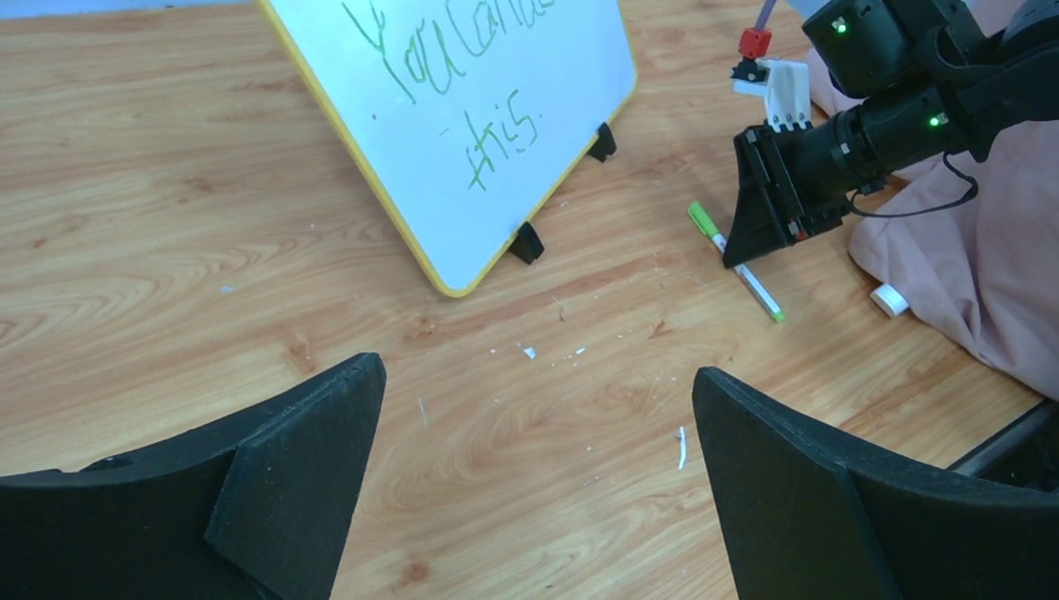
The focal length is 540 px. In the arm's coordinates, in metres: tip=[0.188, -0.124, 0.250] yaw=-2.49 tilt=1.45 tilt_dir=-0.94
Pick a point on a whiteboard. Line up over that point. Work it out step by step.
Whiteboard: pixel (468, 88)
Spot straight below the gripper: (472, 531)
Offset right in the image ≈ -0.037 m
Offset up in the image ≈ 0.271 m
Image right, in the arm's axes = (cos(yaw), sin(yaw)) = (cos(-2.49), sin(-2.49)) = (-0.795, -0.606)
Image up, in the arm's axes = (-sin(yaw), cos(yaw)) = (0.606, -0.795)
Move = offset right · image right + offset up · image up = -0.037 · (-0.795, -0.606) + 0.271 · (0.606, -0.795) = (0.194, -0.193) m
Target = tip + move = (0.188, -0.124) + (0.194, -0.193) = (0.382, -0.317) m
Length of the move = √(0.194² + (-0.193)²) = 0.274 m
Lined up already (within 0.02 m)? 0.274 ≥ 0.02, so no
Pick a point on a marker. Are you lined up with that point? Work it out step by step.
Marker: pixel (696, 211)
Spot straight below the gripper: (472, 531)
Offset right in the image ≈ 0.190 m
Offset up in the image ≈ 0.300 m
Image right, in the arm's axes = (cos(yaw), sin(yaw)) = (cos(-2.49), sin(-2.49)) = (-0.795, -0.606)
Image up, in the arm's axes = (-sin(yaw), cos(yaw)) = (0.606, -0.795)
Move = offset right · image right + offset up · image up = 0.190 · (-0.795, -0.606) + 0.300 · (0.606, -0.795) = (0.031, -0.354) m
Target = tip + move = (0.188, -0.124) + (0.031, -0.354) = (0.219, -0.478) m
Length of the move = √(0.031² + (-0.354)²) = 0.355 m
Lined up (within 0.02 m)? 0.355 ≥ 0.02, so no
